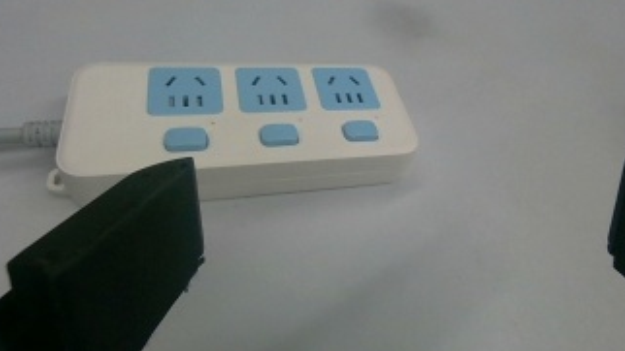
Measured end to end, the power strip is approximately 16cm.
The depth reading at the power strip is 21cm.
